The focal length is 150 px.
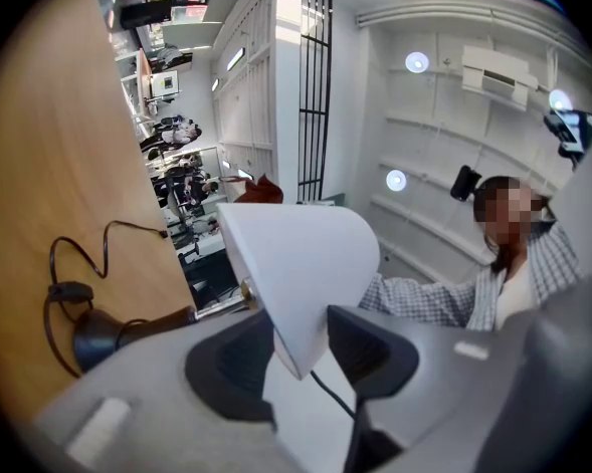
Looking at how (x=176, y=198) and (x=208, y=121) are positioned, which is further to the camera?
(x=208, y=121)

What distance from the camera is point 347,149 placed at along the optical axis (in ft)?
11.560

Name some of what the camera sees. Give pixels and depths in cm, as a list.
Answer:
- white shade [294,260]: 11.3 cm

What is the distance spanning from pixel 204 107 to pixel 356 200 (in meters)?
6.168

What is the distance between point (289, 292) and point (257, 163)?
12.132 feet

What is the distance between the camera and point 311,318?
0.107 meters

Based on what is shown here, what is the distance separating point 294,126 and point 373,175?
3338mm

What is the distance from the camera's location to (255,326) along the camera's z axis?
82 millimetres

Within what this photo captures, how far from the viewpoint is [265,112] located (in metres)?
2.328

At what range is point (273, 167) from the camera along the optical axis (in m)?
2.652

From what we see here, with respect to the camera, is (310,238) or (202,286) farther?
(202,286)

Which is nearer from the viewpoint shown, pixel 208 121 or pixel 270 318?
pixel 270 318

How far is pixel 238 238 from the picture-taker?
0.104 meters

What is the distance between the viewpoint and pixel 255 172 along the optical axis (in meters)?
3.486

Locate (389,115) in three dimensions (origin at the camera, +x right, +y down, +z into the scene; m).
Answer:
(2.692, -3.458, 3.229)

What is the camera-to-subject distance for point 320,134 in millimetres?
2789

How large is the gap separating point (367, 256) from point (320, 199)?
3839 millimetres

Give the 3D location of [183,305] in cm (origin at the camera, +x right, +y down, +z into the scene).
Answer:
(-36.9, 22.9, 40.3)
